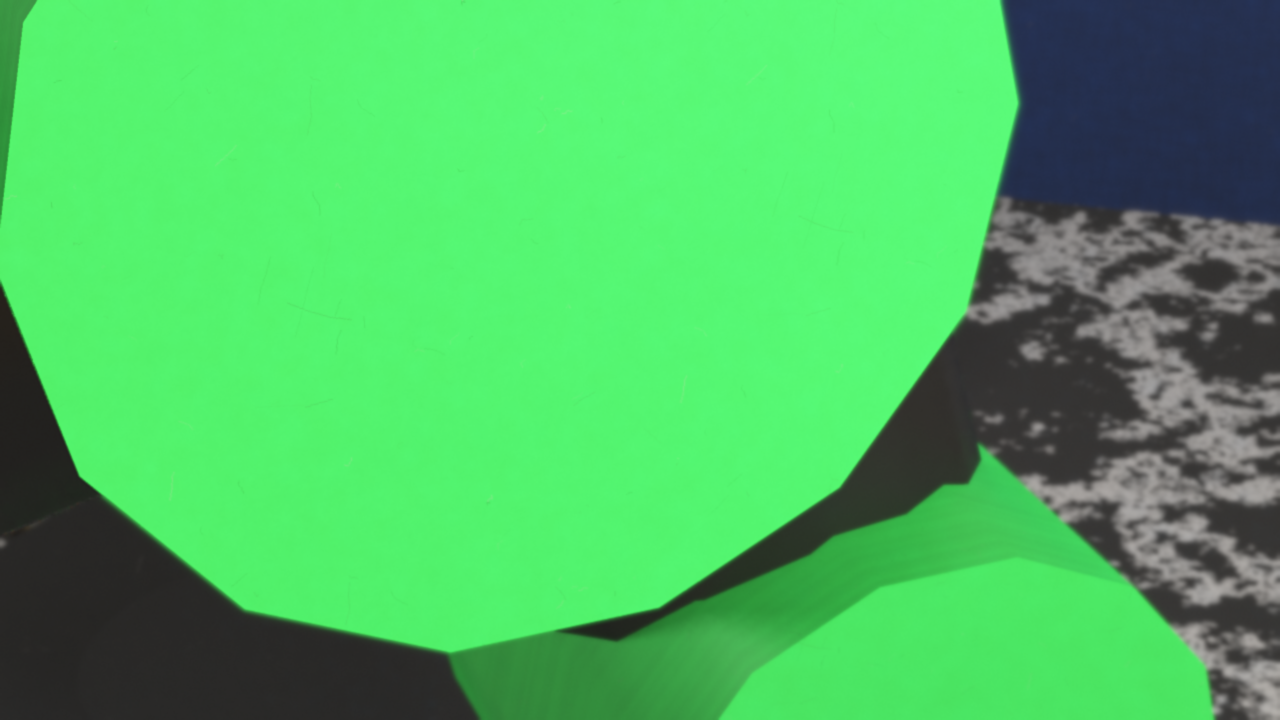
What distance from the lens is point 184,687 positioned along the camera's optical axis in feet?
2.541

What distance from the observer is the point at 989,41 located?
0.274 metres

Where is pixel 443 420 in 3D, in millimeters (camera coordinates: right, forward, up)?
(-19, 270, -6)

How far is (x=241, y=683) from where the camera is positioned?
775 mm

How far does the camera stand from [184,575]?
83.0 centimetres

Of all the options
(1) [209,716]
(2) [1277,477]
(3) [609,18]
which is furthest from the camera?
(2) [1277,477]

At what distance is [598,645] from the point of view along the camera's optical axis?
0.440 meters

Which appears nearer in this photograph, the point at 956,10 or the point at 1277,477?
the point at 956,10

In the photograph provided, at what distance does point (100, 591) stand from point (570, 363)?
1.872 ft

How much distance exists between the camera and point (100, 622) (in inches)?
31.75

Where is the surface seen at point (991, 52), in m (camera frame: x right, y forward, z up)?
(0.035, 0.275, 0.031)

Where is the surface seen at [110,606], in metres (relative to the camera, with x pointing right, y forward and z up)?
(-0.158, 0.813, -0.073)

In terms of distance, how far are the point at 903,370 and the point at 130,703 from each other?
51.9 centimetres

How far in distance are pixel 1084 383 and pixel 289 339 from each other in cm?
70.3

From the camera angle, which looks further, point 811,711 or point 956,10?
point 811,711

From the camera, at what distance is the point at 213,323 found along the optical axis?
256 millimetres

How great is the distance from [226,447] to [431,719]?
502 mm

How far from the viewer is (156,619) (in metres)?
0.808

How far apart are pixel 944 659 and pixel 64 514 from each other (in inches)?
18.93

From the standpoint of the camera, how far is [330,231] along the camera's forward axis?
257mm

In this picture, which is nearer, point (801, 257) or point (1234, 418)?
point (801, 257)

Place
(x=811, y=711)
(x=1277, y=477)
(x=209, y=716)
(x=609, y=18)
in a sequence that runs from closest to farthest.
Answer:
(x=609, y=18)
(x=811, y=711)
(x=209, y=716)
(x=1277, y=477)

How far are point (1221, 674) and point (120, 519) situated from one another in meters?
0.336
